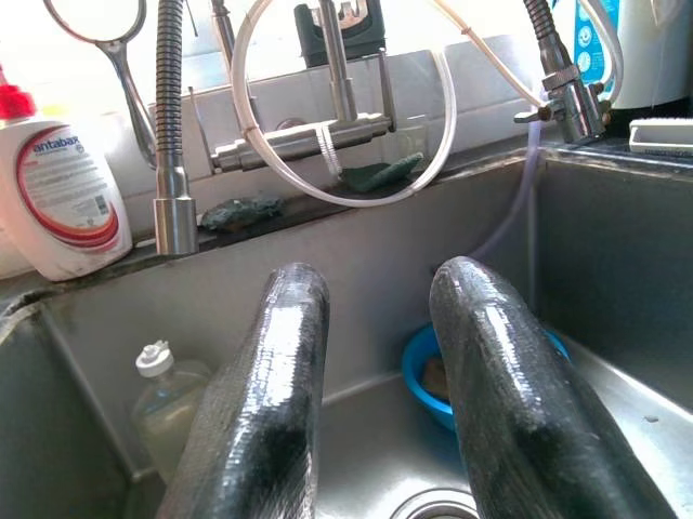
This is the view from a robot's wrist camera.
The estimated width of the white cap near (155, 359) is 29 millimetres.
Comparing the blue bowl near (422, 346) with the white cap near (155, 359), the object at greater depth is the blue bowl.
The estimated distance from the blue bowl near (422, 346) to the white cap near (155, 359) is 270 millimetres.
